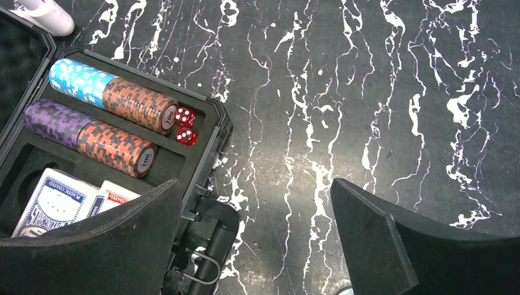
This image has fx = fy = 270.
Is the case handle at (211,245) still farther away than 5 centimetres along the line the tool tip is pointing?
No.
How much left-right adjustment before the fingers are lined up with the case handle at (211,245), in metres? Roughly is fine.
Left by 0.05 metres.
